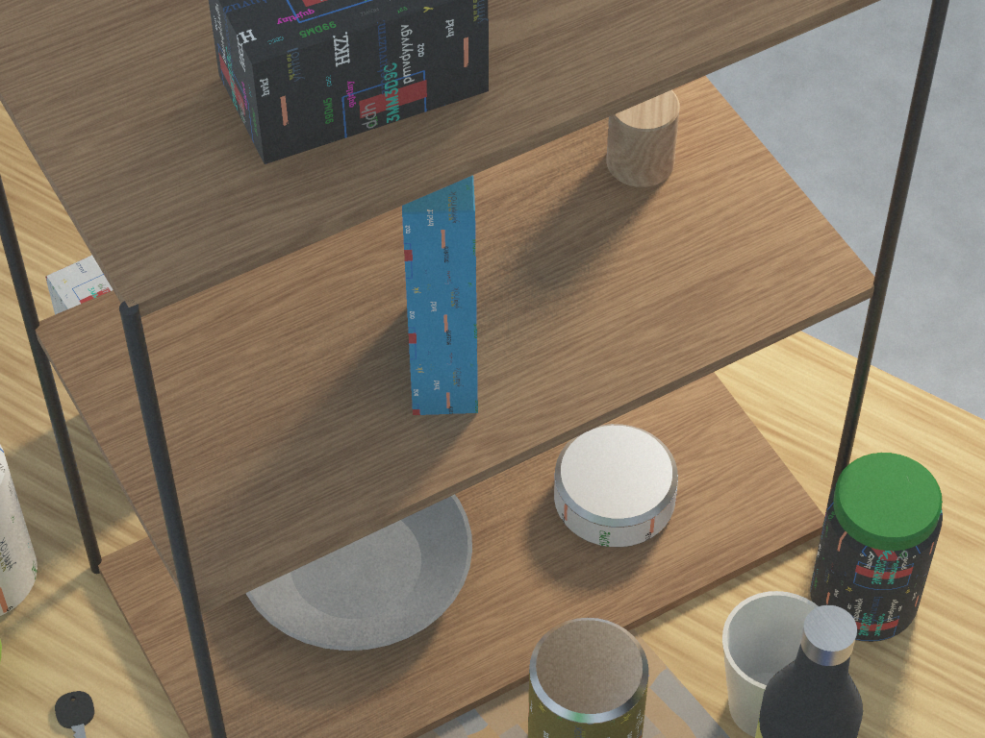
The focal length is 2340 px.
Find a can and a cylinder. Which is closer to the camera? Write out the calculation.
Can: at (616, 485), depth ≈ 160.5 cm
Cylinder: at (644, 141), depth ≈ 142.0 cm
Compare the depths: 142.0 < 160.5
Answer: cylinder
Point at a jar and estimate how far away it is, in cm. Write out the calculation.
Location: (878, 543)
Edges: (822, 531), (930, 562)
Apparent size = sqrt((930 - 822)^2 + (562 - 531)^2) = 112 px
Actual size ≈ 7.2 cm
Distance = focal length * actual size / apparent size = 2340 * 7.2 / 112 = 150.4 cm
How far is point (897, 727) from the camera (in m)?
1.546
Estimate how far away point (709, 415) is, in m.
1.682
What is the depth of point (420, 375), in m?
1.322
